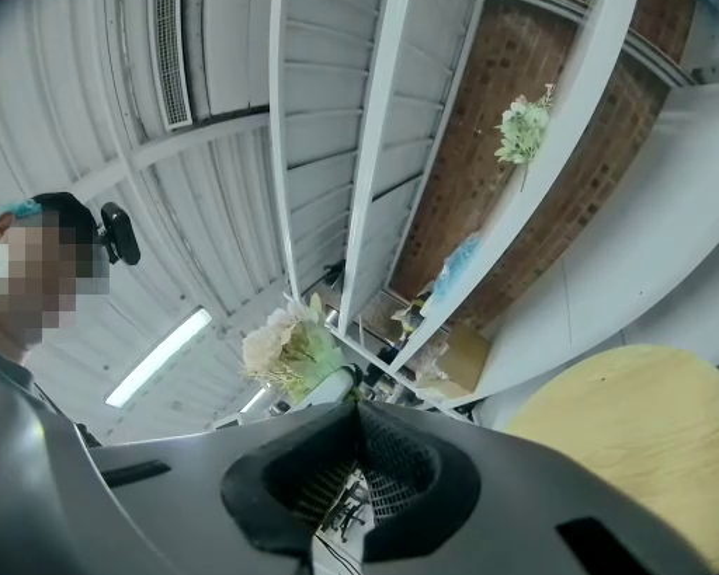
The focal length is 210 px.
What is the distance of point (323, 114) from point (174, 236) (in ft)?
4.94

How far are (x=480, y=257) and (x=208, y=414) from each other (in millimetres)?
4609

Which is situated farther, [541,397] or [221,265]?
[221,265]

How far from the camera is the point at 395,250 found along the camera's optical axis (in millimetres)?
1467

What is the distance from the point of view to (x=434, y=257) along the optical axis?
1398 mm

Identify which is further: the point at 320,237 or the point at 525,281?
the point at 320,237

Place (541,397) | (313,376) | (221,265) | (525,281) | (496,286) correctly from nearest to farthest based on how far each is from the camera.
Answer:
(313,376), (541,397), (525,281), (496,286), (221,265)

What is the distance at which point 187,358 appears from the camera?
207.9cm

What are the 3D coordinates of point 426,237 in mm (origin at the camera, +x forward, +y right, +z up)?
(1350, 437, 331)

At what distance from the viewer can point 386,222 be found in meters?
1.03

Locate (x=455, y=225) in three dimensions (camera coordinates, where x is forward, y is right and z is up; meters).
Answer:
(1.174, 0.565, 0.374)

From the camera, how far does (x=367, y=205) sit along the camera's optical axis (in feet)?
2.22

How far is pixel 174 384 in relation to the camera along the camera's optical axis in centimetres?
205.7

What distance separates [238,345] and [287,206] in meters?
2.81

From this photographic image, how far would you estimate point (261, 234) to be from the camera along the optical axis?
227.2 centimetres

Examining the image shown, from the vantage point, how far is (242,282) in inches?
94.74

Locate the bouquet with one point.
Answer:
(285,347)

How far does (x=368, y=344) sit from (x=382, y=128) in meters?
1.38
